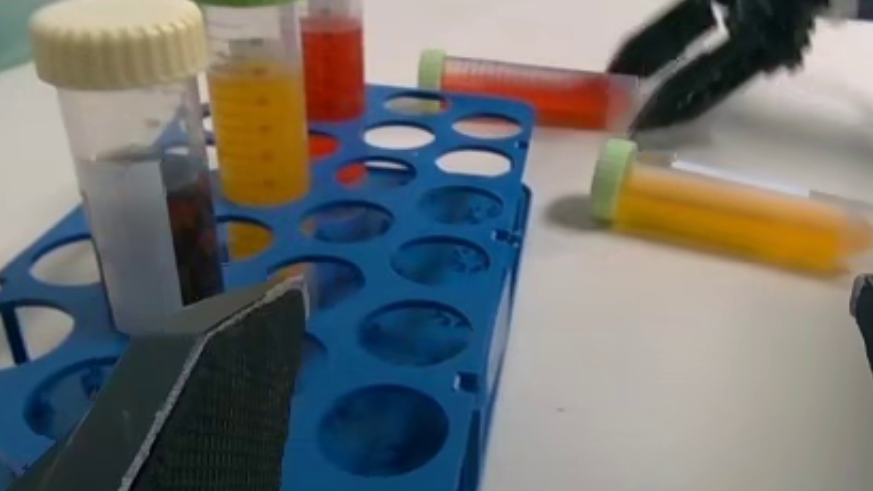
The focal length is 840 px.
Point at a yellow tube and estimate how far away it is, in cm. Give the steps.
Location: (684, 208)
Edge pixels: (595, 177), (855, 255)
Size in pixels = sqrt((855 - 595)**2 + (255 - 177)**2) = 271 px
Physical size ~ 11.0 cm
Depth = focal length * physical size / size in pixels = 840 * 11.0 / 271 = 34.1 cm
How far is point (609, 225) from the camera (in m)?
0.366
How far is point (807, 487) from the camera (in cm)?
23.5
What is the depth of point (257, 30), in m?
0.244
